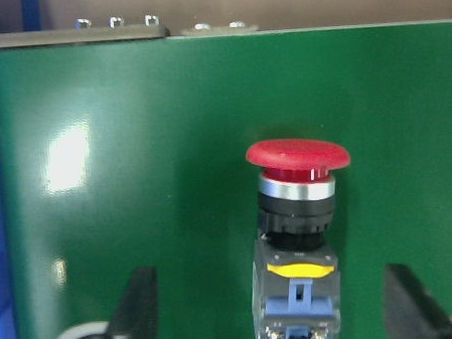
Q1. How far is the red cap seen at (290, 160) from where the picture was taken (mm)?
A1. The red cap seen at (290, 160) appears at a camera distance of 185 millimeters.

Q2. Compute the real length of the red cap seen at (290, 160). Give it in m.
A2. From one end to the other, the red cap seen at (290, 160) is roughly 0.04 meters.

